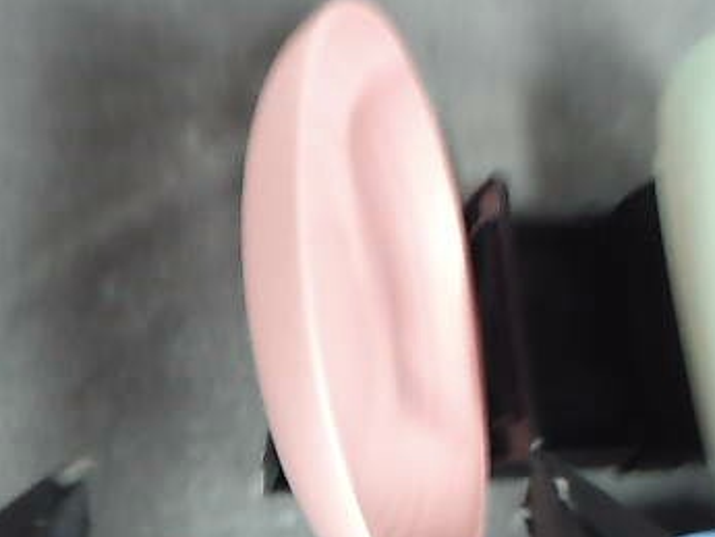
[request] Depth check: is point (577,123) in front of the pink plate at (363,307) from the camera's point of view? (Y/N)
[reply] N
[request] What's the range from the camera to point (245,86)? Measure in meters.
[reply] Around 0.425 m
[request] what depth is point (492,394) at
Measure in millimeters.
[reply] Around 380 mm
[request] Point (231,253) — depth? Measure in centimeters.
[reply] Around 40.2 cm
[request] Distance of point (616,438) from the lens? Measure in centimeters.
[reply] Around 40.5 cm
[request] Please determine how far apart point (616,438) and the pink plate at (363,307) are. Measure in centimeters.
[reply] Around 12.7 cm
